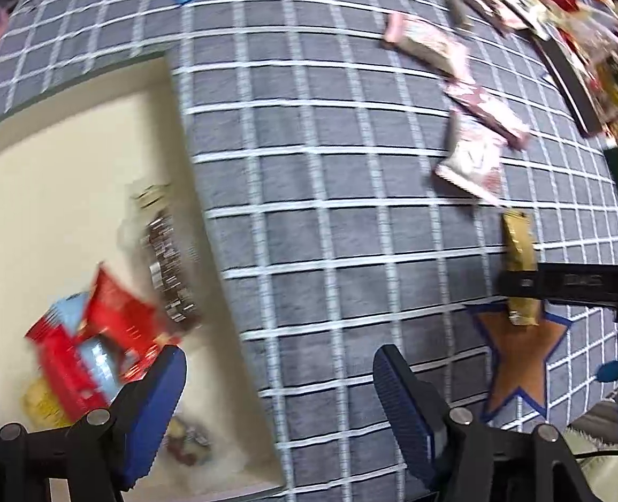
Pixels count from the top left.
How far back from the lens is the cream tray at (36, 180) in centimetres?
~17.4 cm

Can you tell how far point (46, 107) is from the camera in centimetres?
~16.4 cm

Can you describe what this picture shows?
A black gripper is held over a grey and white checked cloth, with a cream tray of colourful wrapped packets on the left and more small packets lying on the cloth to the right.

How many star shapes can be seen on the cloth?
One

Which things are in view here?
A cream tray, wrapped snacks or sweets, a checked cloth, a brown star with a blue edge, black gripper fingers

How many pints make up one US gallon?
Eight pints

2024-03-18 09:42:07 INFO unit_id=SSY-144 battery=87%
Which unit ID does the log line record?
SSY-144

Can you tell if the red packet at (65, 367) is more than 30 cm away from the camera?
no

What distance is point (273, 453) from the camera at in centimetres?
~16.9 cm

